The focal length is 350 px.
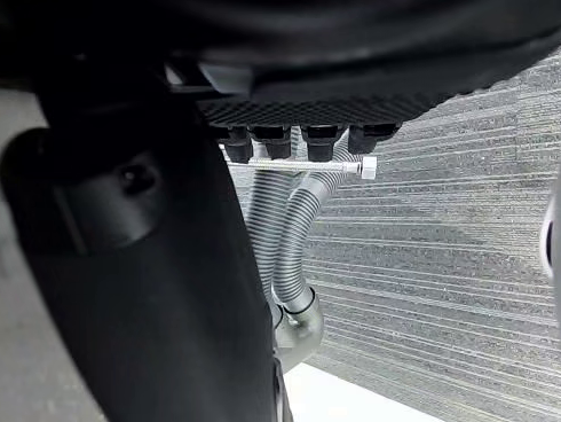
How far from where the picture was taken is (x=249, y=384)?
6.2cm

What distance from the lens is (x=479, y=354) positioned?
0.62m

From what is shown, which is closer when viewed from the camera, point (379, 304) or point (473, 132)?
point (473, 132)

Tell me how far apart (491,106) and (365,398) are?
25.58 inches

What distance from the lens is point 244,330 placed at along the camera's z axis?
61 mm

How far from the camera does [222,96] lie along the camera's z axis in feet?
0.22

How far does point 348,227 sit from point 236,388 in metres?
0.76

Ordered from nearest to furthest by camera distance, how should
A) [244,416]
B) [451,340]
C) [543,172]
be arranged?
[244,416] → [543,172] → [451,340]

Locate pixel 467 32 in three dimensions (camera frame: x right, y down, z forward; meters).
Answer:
(0.027, -0.026, 0.049)

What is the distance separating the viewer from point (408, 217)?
0.70 meters

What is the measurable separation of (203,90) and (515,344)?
718 millimetres

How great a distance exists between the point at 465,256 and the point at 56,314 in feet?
2.28

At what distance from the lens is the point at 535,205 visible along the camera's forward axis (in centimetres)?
54.1

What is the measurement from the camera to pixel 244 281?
2.50 inches

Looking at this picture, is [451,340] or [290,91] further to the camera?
[451,340]

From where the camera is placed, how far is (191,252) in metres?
0.05

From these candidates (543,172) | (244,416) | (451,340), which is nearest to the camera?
(244,416)

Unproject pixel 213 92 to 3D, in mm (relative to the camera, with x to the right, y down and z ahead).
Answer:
(-12, -22, 65)

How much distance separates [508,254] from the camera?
575 millimetres

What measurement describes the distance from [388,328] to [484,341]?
196 millimetres

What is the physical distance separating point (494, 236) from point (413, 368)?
334 mm

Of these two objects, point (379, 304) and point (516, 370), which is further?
point (379, 304)

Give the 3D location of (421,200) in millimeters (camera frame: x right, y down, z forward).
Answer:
(282, -21, 675)
